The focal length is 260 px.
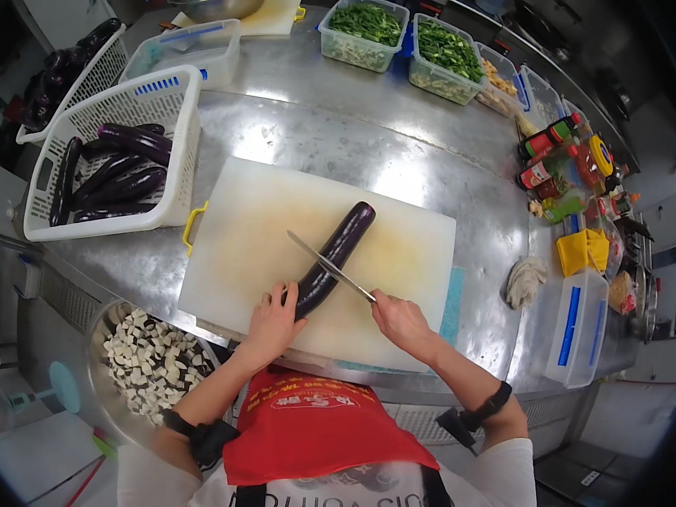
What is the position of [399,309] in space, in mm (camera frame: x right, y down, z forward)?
(95, 86, 385)

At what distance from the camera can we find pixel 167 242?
0.479 m

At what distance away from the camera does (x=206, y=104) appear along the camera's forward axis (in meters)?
0.554

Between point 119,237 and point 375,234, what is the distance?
61.5 cm

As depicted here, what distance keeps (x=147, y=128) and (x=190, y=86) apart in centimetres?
23.2

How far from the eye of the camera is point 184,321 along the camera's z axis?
0.467m

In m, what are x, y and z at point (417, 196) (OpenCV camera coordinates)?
(0.189, -0.131, 0.582)

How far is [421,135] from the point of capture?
61.8 cm

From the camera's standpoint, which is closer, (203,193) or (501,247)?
(203,193)

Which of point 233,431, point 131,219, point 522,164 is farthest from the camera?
point 522,164

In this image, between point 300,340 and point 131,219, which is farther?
point 300,340

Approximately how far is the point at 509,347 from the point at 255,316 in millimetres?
648

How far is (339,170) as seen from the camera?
564mm

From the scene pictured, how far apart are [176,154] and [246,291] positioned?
281mm

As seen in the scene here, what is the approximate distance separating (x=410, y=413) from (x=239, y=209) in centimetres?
155.0

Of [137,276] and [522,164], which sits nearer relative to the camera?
[137,276]

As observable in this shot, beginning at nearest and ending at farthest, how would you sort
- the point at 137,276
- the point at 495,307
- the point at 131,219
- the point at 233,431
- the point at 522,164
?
the point at 233,431 → the point at 131,219 → the point at 137,276 → the point at 495,307 → the point at 522,164

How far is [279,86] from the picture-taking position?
1.921 feet

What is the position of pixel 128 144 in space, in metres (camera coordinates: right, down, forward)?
(-0.524, -0.269, 0.450)

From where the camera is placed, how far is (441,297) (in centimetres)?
53.0

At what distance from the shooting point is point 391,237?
0.522m

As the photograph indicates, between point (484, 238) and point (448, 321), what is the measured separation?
23.6cm

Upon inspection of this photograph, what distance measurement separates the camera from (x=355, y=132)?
586mm
